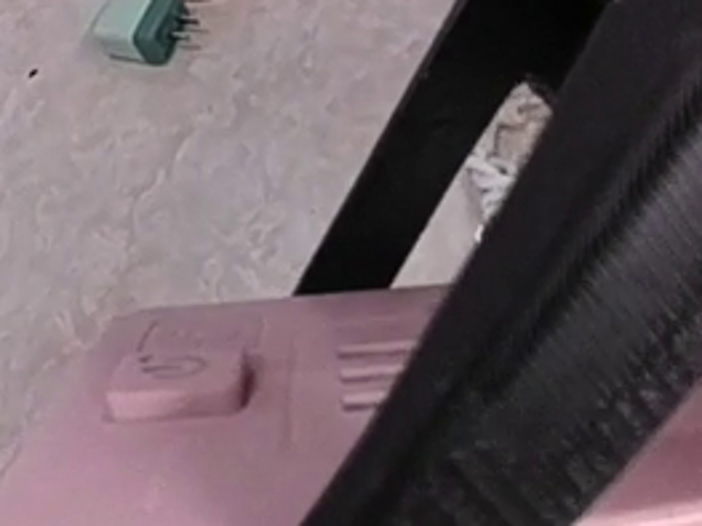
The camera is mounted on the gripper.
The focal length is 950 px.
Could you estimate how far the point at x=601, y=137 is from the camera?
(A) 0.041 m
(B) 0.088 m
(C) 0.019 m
(A) 0.041 m
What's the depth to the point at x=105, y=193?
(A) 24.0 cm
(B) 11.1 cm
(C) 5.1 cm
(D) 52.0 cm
(D) 52.0 cm
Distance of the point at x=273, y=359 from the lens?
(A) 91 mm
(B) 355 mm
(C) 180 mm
(A) 91 mm
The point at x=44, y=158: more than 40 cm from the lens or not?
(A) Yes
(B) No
(A) Yes
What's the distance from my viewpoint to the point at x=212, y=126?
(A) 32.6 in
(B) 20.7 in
(B) 20.7 in
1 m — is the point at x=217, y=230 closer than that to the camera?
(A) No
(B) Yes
(B) Yes
